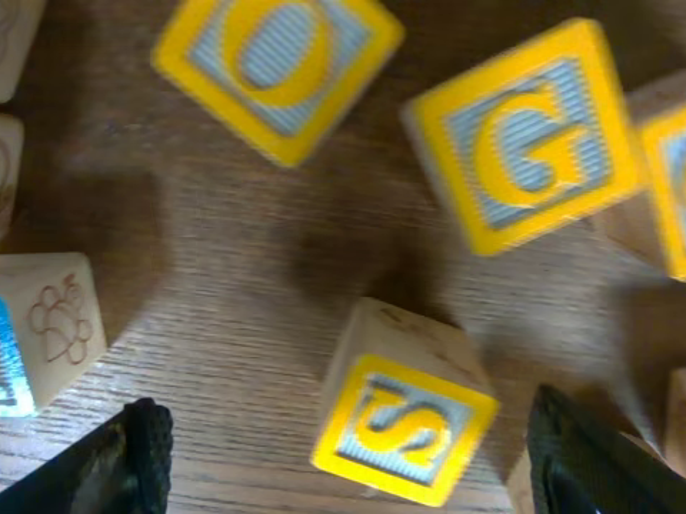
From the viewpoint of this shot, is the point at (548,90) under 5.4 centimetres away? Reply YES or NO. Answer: NO.
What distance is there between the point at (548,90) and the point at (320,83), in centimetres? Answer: 3.7
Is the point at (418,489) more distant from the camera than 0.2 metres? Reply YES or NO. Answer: NO.
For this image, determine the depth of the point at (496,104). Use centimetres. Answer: 7.7
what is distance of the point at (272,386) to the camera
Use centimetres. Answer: 13.1
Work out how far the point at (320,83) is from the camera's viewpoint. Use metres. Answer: 0.078
